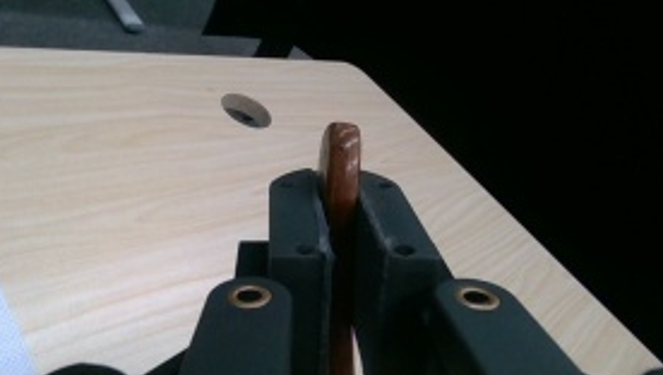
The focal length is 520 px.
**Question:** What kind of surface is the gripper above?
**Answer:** It is above a tabletop with a pale wood-grain finish.

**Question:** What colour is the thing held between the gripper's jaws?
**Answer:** It is reddish brown.

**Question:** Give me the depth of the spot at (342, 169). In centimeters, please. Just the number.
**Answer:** 9.5

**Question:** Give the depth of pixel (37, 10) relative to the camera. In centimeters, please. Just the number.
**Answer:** 157.5

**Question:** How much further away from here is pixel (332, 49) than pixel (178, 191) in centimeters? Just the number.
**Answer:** 141.2

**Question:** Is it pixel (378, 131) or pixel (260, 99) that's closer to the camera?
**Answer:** pixel (260, 99)

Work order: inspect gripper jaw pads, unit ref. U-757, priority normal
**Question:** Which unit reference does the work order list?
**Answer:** U-757

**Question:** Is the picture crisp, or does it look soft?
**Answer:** It looks rather soft and slightly blurry, without much fine detail.

